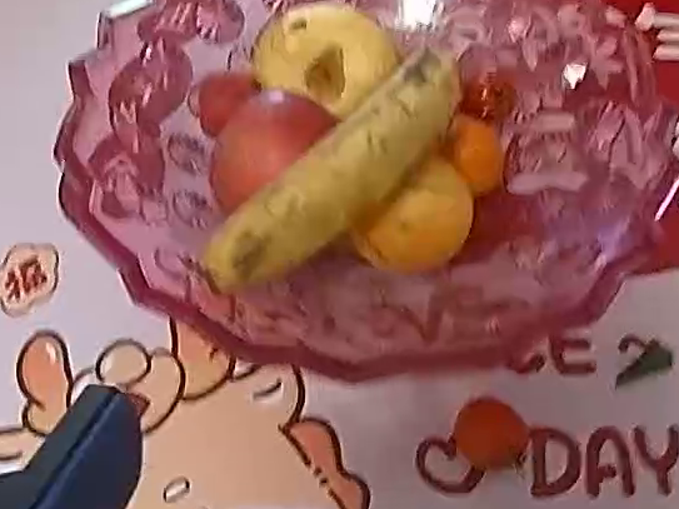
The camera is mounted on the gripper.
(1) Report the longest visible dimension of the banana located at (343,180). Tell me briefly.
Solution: 12.7 centimetres or so.
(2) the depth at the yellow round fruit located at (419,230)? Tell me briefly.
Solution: Estimated at 31.9 centimetres.
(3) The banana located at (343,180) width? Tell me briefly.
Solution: Best guess: 3.2 centimetres.
